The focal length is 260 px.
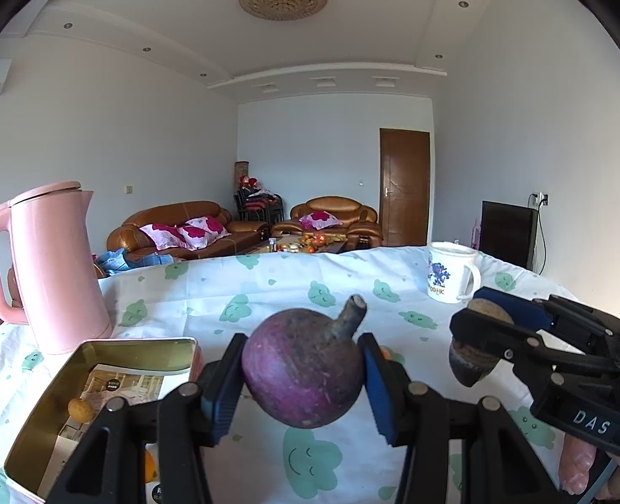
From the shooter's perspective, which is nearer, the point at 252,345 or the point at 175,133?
the point at 252,345

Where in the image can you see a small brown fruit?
(81, 409)

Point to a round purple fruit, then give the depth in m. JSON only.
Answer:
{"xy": [302, 373], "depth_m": 0.080}

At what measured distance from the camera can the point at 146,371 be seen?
22.2 cm

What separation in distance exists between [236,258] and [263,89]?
174.89 inches

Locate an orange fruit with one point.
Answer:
[150,467]

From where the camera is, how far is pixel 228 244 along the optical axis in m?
2.771

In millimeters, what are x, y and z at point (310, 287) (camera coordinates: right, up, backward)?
(1, -63, -452)

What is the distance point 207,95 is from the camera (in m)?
3.430

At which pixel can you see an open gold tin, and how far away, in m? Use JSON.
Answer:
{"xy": [112, 347], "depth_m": 0.206}

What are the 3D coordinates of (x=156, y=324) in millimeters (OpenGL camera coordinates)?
(-230, -104, -325)

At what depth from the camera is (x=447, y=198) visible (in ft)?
11.164

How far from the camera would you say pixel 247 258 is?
1.512 ft

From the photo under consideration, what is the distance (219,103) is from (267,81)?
0.950 m

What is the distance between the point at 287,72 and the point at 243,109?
1.487 m

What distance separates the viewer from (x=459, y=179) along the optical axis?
9.645ft

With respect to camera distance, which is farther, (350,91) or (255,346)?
(350,91)

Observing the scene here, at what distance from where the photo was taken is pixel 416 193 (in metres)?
4.088

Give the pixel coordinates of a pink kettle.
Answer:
(53, 267)

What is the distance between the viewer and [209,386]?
0.238 ft

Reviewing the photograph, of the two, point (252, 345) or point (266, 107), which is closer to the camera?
point (252, 345)

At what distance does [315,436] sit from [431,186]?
179.07 inches
